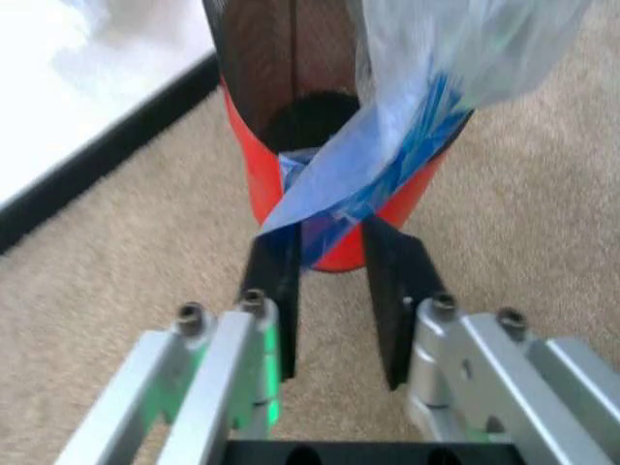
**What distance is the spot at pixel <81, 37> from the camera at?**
Maybe 36 centimeters.

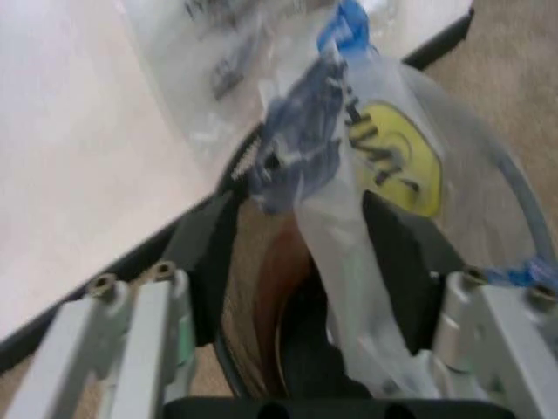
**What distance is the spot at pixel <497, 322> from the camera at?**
Maybe 7 centimeters.

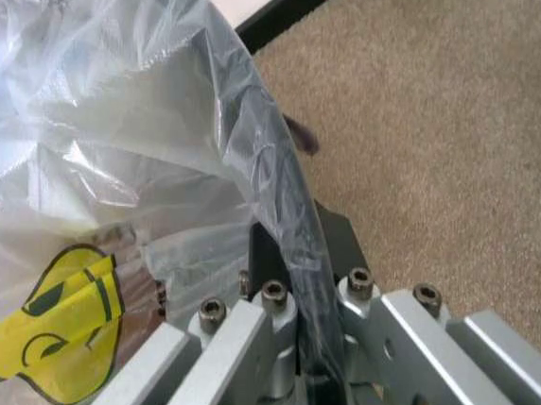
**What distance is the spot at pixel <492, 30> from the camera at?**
Maybe 38 centimeters.

